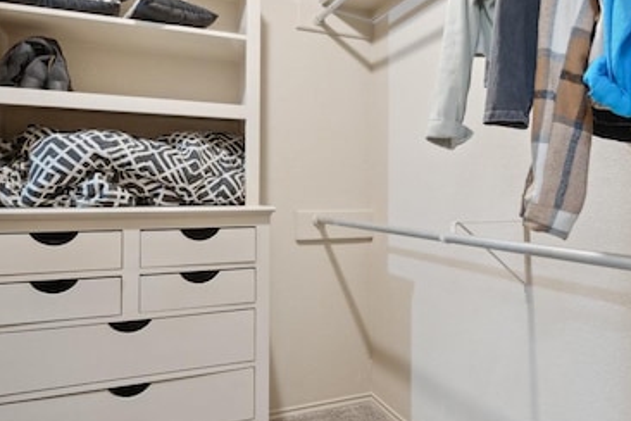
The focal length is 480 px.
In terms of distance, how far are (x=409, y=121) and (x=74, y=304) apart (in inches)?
52.1

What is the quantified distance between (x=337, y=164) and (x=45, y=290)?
1.22 meters

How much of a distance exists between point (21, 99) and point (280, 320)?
1.25 m

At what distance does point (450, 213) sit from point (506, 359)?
0.53m

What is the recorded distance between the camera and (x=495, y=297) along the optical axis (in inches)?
57.1

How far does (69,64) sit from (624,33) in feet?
5.99

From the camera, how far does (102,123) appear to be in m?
1.85

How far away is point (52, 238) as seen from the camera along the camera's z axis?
1501mm

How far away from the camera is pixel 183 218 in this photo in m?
1.56

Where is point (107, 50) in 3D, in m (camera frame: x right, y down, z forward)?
(-0.76, -0.59, 1.88)

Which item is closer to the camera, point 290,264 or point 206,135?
point 206,135

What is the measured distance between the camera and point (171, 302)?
1552 millimetres

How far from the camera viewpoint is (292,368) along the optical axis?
217cm

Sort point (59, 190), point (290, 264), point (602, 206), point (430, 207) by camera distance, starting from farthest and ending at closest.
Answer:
point (290, 264), point (430, 207), point (59, 190), point (602, 206)

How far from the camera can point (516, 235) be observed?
4.46 feet

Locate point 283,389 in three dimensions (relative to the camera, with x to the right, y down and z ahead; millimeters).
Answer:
(-129, 790, 2160)

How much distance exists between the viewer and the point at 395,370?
2.06 m

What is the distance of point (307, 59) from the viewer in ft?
7.10

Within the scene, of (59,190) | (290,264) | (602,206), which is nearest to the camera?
(602,206)

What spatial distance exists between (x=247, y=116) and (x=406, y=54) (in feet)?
2.40

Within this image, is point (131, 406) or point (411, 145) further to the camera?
point (411, 145)

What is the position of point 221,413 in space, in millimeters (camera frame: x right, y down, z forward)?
(-293, 653, 1599)

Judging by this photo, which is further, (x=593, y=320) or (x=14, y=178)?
(x=14, y=178)
